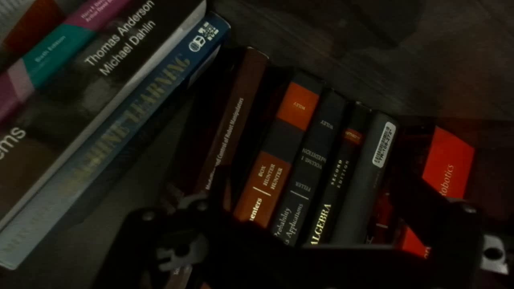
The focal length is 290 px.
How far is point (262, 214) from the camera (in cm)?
23.7
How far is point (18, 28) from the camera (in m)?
0.196
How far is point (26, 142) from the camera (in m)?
0.175
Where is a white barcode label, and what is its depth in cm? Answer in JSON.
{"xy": [390, 129], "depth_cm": 28.0}
